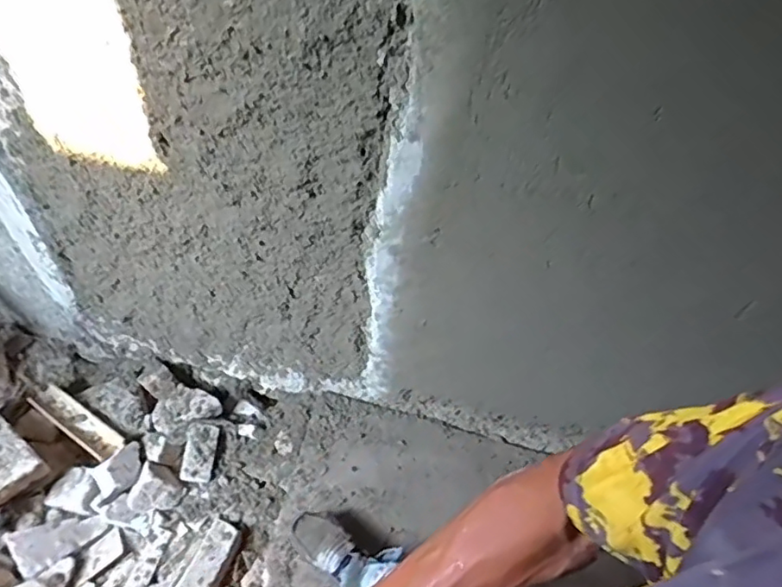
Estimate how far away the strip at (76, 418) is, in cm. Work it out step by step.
Edge pixels: (35, 390), (116, 453)
Actual span ≈ 27.4 cm
Span in the image = √((116 - 35)² + (453 - 390)²) = 103 px
Focal length ≈ 570 px
Distance = focal length × actual span / span in the image = 570 × 27.4 / 103 = 151.6 cm
